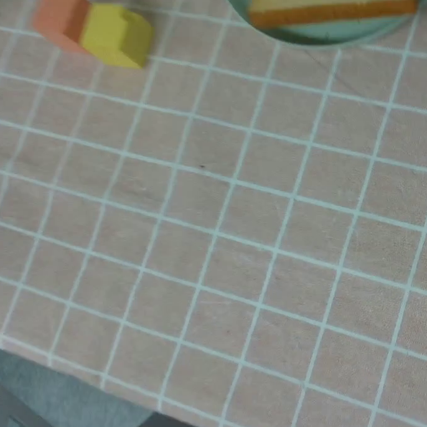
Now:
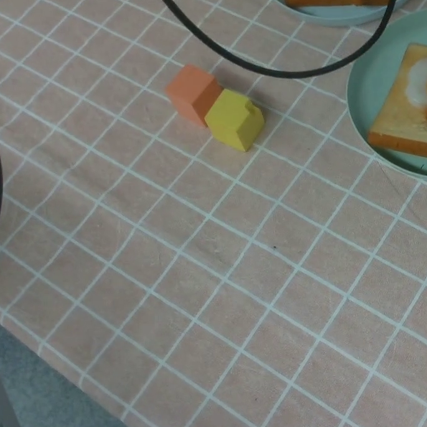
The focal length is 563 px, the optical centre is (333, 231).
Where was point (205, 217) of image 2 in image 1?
[120, 156]
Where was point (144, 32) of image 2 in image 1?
out of view
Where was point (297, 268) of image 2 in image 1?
[233, 182]
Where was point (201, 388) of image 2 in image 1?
[169, 336]
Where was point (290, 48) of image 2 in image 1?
out of view
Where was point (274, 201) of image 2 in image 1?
[188, 115]
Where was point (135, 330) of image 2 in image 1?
[86, 297]
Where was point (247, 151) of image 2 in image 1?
[143, 67]
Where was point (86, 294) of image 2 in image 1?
[27, 273]
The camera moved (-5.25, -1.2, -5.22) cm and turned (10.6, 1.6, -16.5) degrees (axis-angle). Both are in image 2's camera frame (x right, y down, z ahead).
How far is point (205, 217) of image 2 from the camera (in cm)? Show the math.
In image 1: (120, 156)
Lens distortion: small
Without the rotation = (120, 156) rotated by (-10.6, -1.6, 16.5) degrees = (121, 200)
Parallax in x = 121 − 205 = -84 px
Pixels from centre = 121 − 333 = -212 px
Depth = (focal length × move right − pixels from centre × move ahead) ÷ parallax = (563 × (-5.25) − (-212) × (-5.22)) ÷ (-84) = (-2955.75 − 1106.64) ÷ (-84) = -4062.39 ÷ (-84) = 48.4 cm
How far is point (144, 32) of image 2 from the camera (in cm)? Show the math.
In image 1: out of view, so can't triangulate
Estimated depth ≈ 59.7 cm
